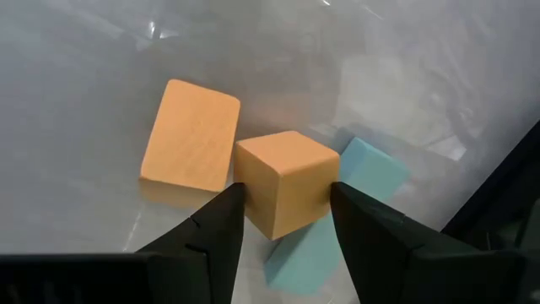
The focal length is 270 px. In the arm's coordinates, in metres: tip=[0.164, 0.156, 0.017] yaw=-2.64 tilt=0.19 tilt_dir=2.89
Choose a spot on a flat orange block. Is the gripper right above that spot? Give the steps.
Flat orange block: at (190, 134)
Where the gripper would land: (295, 197)
Error right in the picture ≈ -0.039 m
Error up in the picture ≈ 0.027 m
Picture right, in the arm's axes = (cos(yaw), sin(yaw)) = (cos(-2.64), sin(-2.64)) = (-0.877, -0.481)
Picture up, in the arm's axes = (-sin(yaw), cos(yaw)) = (0.481, -0.877)
Move = error right × picture right + error up × picture up = -0.039 × (-0.877, -0.481) + 0.027 × (0.481, -0.877) = (0.047, -0.005) m
New position = tip + move = (0.164, 0.156) + (0.047, -0.005) = (0.211, 0.151) m
Length of the move = √(0.047² + (-0.005)²) = 0.047 m
Lined up (within 0.02 m)? 0.047 ≥ 0.02, so no
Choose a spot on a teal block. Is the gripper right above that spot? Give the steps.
Teal block: at (370, 165)
Where the gripper would land: (295, 197)
Error right in the picture ≈ 0.039 m
Error up in the picture ≈ 0.001 m
Picture right, in the arm's axes = (cos(yaw), sin(yaw)) = (cos(-2.64), sin(-2.64)) = (-0.877, -0.481)
Picture up, in the arm's axes = (-sin(yaw), cos(yaw)) = (0.481, -0.877)
Move = error right × picture right + error up × picture up = 0.039 × (-0.877, -0.481) + 0.001 × (0.481, -0.877) = (-0.034, -0.020) m
New position = tip + move = (0.164, 0.156) + (-0.034, -0.020) = (0.130, 0.136) m
Length of the move = √((-0.034)² + (-0.020)²) = 0.039 m
Lined up (within 0.02 m)? 0.039 ≥ 0.02, so no
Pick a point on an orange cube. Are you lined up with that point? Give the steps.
Orange cube: at (285, 176)
Where the gripper would land: (295, 197)
Error right in the picture ≈ -0.007 m
Error up in the picture ≈ 0.016 m
Picture right, in the arm's axes = (cos(yaw), sin(yaw)) = (cos(-2.64), sin(-2.64)) = (-0.877, -0.481)
Picture up, in the arm's axes = (-sin(yaw), cos(yaw)) = (0.481, -0.877)
Move = error right × picture right + error up × picture up = -0.007 × (-0.877, -0.481) + 0.016 × (0.481, -0.877) = (0.014, -0.011) m
New position = tip + move = (0.164, 0.156) + (0.014, -0.011) = (0.178, 0.145) m
Length of the move = √(0.014² + (-0.011)²) = 0.018 m
Lined up (within 0.02 m)? 0.018 < 0.02, so yes
